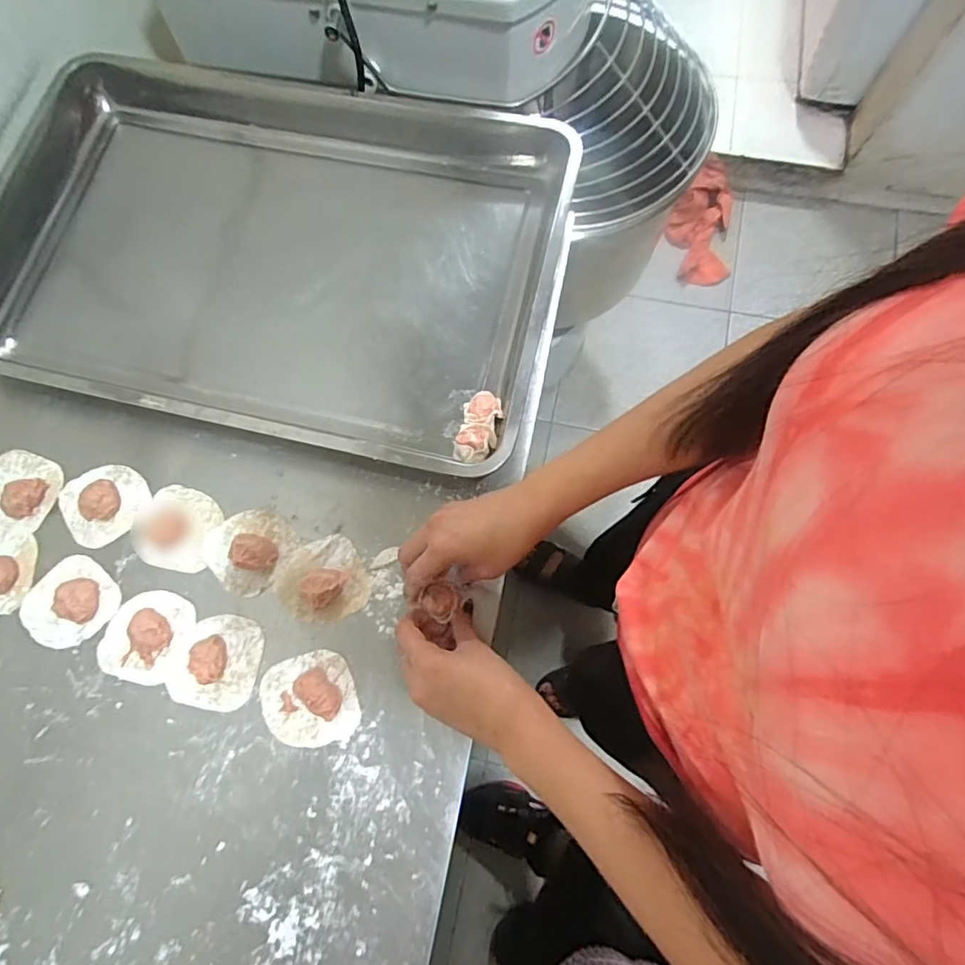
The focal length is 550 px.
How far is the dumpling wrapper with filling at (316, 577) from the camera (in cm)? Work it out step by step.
Edge pixels: (273, 583), (371, 583)
Physical size ≈ 8.6 cm
Size in the image = 371 - 273 = 98 px
Distance = focal length · physical size / size in the image = 550 · 8.6 / 98 = 48.3 cm
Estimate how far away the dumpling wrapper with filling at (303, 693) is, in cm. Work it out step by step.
Edge pixels: (259, 698), (358, 698)
Physical size ≈ 8.3 cm
Size in the image = 358 - 259 = 99 px
Distance = focal length · physical size / size in the image = 550 · 8.3 / 99 = 46.1 cm
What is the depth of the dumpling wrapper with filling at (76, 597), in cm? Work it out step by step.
Edge pixels: (34, 641), (105, 571)
Physical size ≈ 8.9 cm
Size in the image = √((105 - 34)² + (641 - 571)²) = 100 px
Distance = focal length · physical size / size in the image = 550 · 8.9 / 100 = 49.0 cm
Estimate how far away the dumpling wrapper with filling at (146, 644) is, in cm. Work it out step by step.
Edge pixels: (169, 592), (120, 680)
Physical size ≈ 8.8 cm
Size in the image = √((169 - 120)² + (680 - 592)²) = 101 px
Distance = focal length · physical size / size in the image = 550 · 8.8 / 101 = 47.9 cm
